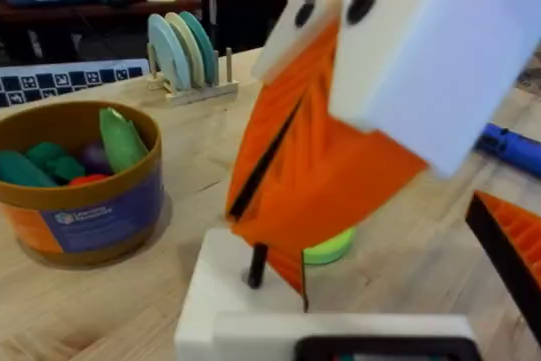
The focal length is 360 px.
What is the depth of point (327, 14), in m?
0.132
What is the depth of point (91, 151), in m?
0.357
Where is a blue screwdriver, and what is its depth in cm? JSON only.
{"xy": [538, 158], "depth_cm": 52.1}
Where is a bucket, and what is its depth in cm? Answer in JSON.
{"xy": [81, 225], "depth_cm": 28.5}
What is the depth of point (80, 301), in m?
0.299
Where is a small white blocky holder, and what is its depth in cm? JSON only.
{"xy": [179, 96], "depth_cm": 57.9}
